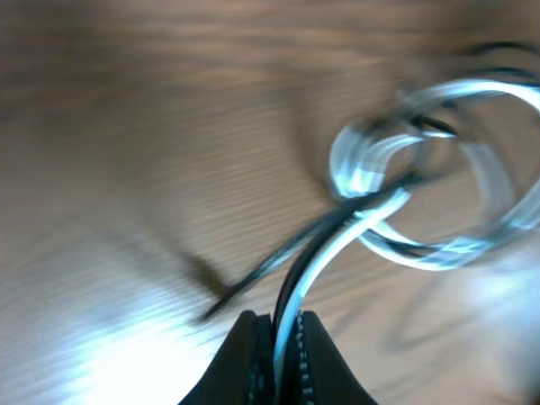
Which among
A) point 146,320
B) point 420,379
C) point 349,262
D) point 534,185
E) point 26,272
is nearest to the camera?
point 26,272

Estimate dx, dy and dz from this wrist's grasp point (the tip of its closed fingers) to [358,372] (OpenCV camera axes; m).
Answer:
(0.067, 0.100, 0.189)

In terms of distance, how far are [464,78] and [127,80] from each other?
303 millimetres

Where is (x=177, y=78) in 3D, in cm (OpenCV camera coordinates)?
(-5.9, -7.9, 23.3)

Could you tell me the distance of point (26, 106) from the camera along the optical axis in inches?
7.87

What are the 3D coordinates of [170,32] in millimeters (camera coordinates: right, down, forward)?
(-63, -108, 232)

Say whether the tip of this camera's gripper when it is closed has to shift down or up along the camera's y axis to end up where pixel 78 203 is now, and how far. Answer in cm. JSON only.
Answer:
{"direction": "up", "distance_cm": 3.3}

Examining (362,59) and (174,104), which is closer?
(174,104)

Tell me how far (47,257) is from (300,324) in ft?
0.569

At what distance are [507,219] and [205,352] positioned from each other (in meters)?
0.324

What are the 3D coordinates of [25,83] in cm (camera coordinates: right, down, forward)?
(-13.2, -6.4, 20.0)

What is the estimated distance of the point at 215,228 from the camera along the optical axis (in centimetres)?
24.1

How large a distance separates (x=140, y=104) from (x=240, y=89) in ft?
0.219

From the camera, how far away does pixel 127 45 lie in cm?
22.2

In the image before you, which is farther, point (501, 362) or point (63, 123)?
point (501, 362)

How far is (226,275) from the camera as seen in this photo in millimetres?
243

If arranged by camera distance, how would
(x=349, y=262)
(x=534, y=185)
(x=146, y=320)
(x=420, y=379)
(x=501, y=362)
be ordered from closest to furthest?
1. (x=146, y=320)
2. (x=349, y=262)
3. (x=420, y=379)
4. (x=501, y=362)
5. (x=534, y=185)

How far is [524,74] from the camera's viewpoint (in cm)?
38.5

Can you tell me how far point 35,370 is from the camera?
0.198m

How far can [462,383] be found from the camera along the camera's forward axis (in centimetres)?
33.2

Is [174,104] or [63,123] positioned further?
[174,104]

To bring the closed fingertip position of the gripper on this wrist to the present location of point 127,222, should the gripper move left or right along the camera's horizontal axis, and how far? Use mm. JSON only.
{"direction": "left", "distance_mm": 86}

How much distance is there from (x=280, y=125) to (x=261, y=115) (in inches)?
0.62

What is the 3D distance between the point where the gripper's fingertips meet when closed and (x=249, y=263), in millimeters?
155

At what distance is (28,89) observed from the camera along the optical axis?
201 millimetres

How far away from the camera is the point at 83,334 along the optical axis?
8.18 inches

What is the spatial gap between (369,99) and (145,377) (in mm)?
257
